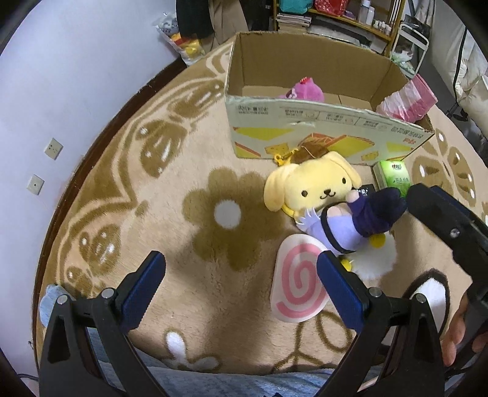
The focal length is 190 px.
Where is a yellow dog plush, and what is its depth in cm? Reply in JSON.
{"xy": [317, 182], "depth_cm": 17.7}
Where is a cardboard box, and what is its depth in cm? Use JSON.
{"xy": [268, 62], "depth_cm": 22.1}
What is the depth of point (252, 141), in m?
0.198
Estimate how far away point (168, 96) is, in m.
0.314
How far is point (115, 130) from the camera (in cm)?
86.7
